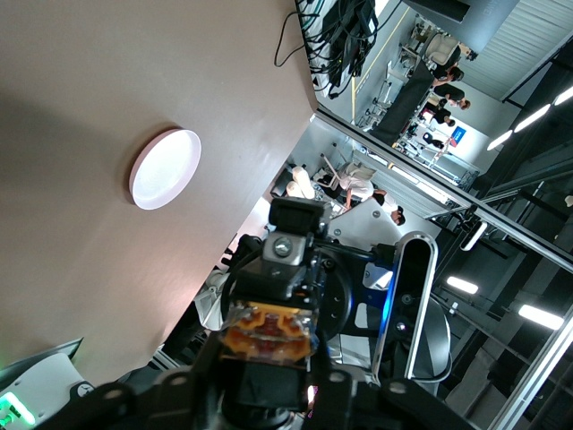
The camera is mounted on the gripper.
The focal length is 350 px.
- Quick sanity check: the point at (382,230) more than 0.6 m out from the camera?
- No
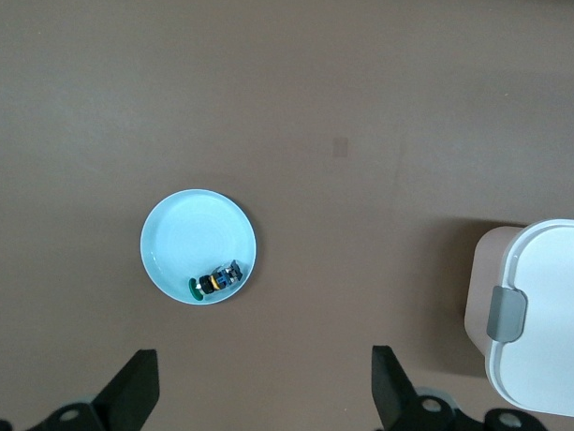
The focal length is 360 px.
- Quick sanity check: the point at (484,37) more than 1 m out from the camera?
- No
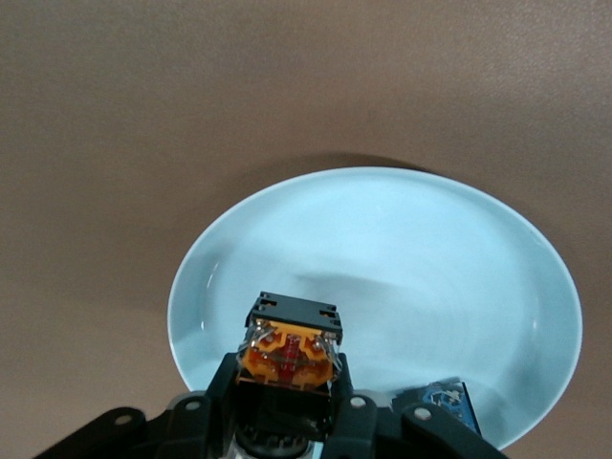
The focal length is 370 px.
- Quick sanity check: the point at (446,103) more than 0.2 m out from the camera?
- No
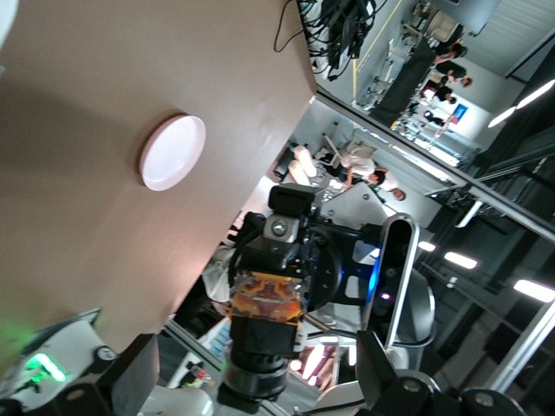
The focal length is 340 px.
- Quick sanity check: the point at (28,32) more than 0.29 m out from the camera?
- Yes
